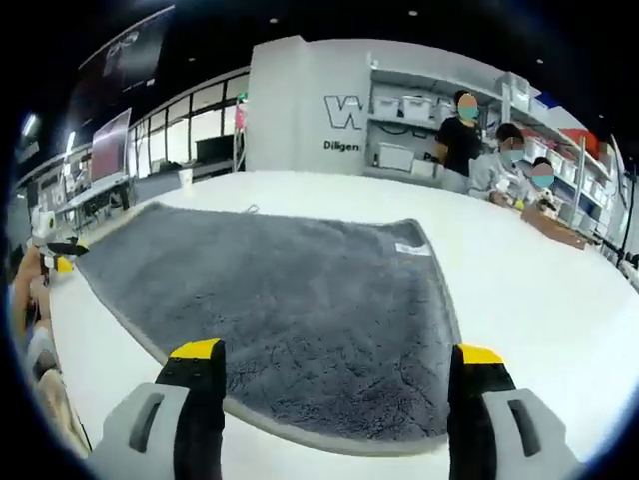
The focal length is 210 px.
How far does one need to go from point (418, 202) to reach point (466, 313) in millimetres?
499

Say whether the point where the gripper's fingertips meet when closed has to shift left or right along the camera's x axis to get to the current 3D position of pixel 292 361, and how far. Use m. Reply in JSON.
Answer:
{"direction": "left", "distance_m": 0.039}

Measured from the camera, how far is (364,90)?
2098mm

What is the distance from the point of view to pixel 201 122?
3119mm

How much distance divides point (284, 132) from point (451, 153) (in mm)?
2059

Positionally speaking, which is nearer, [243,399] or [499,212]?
[243,399]

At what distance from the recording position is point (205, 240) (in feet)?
0.975

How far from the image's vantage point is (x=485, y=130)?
181.5 centimetres

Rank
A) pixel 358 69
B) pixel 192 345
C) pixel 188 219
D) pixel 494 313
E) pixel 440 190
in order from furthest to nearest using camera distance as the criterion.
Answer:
pixel 358 69 → pixel 440 190 → pixel 188 219 → pixel 494 313 → pixel 192 345

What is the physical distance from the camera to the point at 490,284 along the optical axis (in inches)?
9.02

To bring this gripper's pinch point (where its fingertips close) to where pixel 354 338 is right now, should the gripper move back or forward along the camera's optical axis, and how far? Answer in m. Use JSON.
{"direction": "forward", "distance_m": 0.026}

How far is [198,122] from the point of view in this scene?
312.3 cm

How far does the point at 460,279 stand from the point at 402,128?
8.486 feet

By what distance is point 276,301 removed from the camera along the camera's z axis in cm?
19.0

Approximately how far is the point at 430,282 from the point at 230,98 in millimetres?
4331

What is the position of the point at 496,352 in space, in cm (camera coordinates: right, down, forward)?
(15.2, 9.5, 13.2)

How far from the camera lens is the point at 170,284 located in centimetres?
19.3

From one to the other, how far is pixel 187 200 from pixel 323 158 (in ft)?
7.518

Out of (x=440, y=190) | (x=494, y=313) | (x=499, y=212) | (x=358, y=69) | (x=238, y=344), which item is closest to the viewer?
(x=238, y=344)

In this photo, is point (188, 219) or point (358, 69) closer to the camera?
point (188, 219)

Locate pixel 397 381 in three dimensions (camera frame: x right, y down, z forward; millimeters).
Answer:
(44, 87, 115)

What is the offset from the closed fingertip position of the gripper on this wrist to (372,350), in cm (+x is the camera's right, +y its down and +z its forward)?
(2.0, 2.0, 1.4)

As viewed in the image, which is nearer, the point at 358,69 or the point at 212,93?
the point at 358,69

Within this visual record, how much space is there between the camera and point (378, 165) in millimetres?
2168

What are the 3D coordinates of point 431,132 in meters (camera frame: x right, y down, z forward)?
(1.251, -1.447, 2.125)

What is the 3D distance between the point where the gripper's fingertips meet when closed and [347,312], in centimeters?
5.4

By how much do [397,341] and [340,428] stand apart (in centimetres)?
8.1
